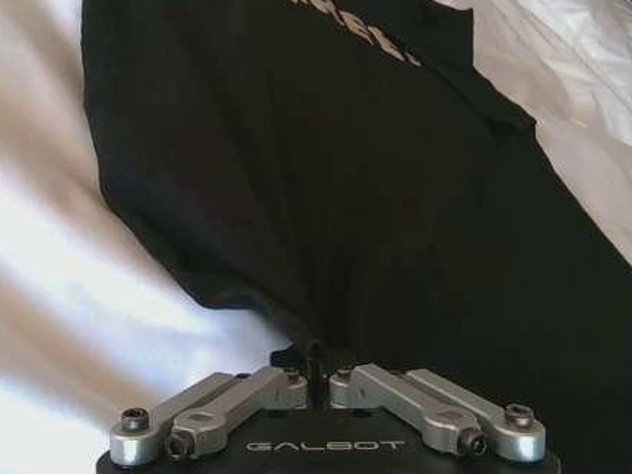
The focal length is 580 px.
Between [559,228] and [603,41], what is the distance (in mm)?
732

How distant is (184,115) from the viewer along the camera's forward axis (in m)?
0.298

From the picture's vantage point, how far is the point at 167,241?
0.817ft

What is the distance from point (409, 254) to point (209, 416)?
242 millimetres

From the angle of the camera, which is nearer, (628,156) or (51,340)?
(51,340)

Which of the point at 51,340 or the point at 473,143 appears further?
the point at 473,143

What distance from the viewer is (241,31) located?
1.299 ft

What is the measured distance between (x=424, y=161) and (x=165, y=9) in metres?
0.210

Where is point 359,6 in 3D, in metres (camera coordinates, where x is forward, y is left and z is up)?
(0.583, -0.044, 0.235)

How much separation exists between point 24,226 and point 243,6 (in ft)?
0.902

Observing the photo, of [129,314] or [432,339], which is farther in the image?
[432,339]

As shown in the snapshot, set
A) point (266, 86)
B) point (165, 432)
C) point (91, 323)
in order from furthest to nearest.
point (266, 86) → point (91, 323) → point (165, 432)

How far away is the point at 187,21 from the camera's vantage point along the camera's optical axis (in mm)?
366

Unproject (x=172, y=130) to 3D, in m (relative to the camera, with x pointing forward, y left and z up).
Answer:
(0.283, 0.072, 0.053)

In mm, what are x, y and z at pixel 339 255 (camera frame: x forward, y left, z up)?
(326, -13, -11)

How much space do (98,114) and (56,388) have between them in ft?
0.448

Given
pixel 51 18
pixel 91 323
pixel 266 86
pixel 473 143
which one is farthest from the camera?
pixel 473 143

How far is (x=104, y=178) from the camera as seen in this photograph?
251mm

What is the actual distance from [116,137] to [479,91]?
1.441 ft

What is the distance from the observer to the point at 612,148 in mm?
739

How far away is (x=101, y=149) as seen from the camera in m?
0.255

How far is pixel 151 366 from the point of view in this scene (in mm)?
216

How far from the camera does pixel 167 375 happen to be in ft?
0.714
